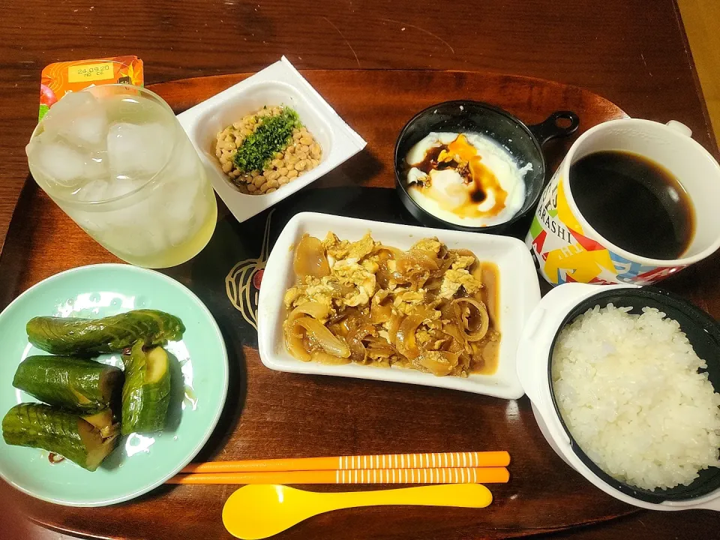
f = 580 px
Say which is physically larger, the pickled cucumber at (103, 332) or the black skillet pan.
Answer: the black skillet pan
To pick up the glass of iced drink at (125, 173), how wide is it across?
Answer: 86 mm
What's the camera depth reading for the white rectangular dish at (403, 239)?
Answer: 411 mm
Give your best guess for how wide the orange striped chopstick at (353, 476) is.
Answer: 8 mm
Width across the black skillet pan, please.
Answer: 97 mm
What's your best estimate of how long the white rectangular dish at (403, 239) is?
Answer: 183 mm
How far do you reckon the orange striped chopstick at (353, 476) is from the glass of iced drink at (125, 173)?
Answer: 232 mm
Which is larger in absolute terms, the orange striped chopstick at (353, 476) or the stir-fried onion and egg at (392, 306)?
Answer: the orange striped chopstick
